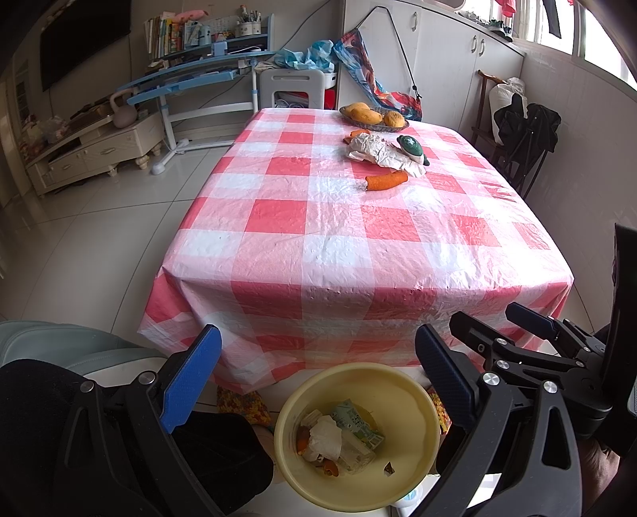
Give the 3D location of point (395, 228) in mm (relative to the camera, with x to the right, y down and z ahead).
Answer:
(77, -29, 231)

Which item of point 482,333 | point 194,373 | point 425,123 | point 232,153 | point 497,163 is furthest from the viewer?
point 497,163

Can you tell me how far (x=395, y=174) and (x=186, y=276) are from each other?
0.25 m

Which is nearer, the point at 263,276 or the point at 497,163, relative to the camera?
the point at 263,276

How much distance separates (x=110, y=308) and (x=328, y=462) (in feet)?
2.52

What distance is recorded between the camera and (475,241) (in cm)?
22.5

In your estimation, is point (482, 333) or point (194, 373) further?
point (482, 333)

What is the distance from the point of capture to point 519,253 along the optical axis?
215 mm

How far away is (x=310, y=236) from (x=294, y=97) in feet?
3.87

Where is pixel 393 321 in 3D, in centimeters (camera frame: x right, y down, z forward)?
(7.2, 5.9, 21.7)

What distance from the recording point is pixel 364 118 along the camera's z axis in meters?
0.41

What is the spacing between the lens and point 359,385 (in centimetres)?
36.8

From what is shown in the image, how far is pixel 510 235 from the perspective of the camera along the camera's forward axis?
0.24 meters

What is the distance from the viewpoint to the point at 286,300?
190 millimetres

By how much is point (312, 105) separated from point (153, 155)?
1089 mm

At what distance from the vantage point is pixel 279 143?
0.35m

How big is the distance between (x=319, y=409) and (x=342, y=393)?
0.198ft

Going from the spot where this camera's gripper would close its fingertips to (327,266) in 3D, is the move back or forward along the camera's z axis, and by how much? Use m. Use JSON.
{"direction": "forward", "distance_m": 0.062}

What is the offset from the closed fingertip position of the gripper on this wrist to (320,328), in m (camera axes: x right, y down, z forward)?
(0.004, 0.033, 0.101)

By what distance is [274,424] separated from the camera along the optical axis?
16.32 inches

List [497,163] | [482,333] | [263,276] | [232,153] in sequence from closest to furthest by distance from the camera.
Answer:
[482,333]
[263,276]
[232,153]
[497,163]

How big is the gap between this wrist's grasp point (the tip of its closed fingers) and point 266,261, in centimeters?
8.1

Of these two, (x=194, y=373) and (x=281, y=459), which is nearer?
(x=194, y=373)

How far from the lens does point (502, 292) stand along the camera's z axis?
0.19m

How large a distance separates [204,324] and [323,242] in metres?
0.14

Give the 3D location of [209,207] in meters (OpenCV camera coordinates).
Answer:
(-0.113, -0.054, 0.236)

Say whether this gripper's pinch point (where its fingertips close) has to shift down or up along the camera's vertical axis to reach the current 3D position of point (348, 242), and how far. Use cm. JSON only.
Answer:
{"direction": "up", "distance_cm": 4.9}
